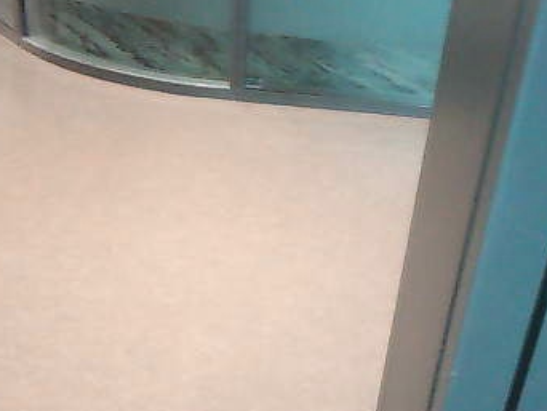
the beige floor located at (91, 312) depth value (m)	1.46
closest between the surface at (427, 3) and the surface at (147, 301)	surface at (147, 301)
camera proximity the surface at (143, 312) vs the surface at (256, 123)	surface at (143, 312)
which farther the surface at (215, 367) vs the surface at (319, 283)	surface at (319, 283)
